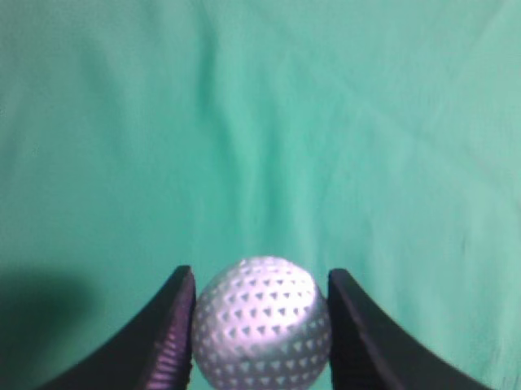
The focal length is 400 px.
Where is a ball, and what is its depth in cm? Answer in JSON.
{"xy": [261, 325], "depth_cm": 9.6}
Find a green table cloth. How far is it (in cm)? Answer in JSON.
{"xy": [324, 134], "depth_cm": 27.0}
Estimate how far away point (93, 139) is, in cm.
27.0
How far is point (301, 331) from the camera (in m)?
0.10
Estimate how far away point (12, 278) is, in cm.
26.0
